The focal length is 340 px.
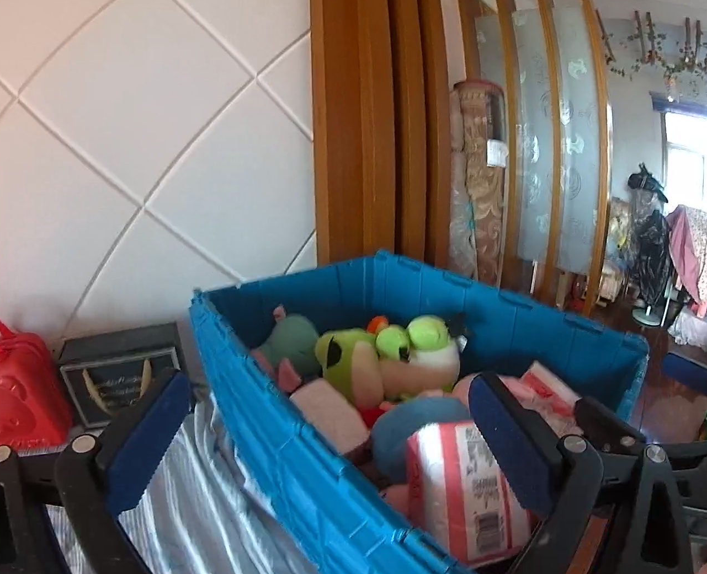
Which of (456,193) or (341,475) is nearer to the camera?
(341,475)

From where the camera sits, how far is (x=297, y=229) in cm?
92.6

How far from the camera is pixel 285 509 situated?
0.964 feet

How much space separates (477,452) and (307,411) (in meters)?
0.169

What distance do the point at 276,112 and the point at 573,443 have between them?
90.4 centimetres

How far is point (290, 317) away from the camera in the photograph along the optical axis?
60.8 cm

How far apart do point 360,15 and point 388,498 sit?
103.3 centimetres

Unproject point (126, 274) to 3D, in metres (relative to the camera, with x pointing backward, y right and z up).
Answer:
(-0.645, -0.513, 0.024)

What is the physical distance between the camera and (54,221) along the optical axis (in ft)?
1.645

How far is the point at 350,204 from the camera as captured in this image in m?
0.885

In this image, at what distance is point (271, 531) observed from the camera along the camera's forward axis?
1.295 ft

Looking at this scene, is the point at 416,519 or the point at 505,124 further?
the point at 505,124

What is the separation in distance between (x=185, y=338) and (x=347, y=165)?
24.06 inches

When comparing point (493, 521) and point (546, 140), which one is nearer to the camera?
point (493, 521)

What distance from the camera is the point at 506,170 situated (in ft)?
4.036

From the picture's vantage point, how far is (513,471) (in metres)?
0.084

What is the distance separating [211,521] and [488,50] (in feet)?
6.250

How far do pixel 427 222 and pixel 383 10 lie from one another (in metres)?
0.693

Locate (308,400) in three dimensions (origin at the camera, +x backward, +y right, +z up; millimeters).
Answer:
(-328, -44, -115)

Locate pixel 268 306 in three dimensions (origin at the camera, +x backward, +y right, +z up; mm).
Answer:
(-607, -155, -36)

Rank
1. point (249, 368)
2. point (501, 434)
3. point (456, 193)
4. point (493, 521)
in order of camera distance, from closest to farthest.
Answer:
point (501, 434) < point (493, 521) < point (249, 368) < point (456, 193)

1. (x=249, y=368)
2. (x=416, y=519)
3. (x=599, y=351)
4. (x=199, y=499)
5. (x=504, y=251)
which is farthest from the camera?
(x=504, y=251)

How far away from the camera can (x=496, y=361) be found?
1.704 ft
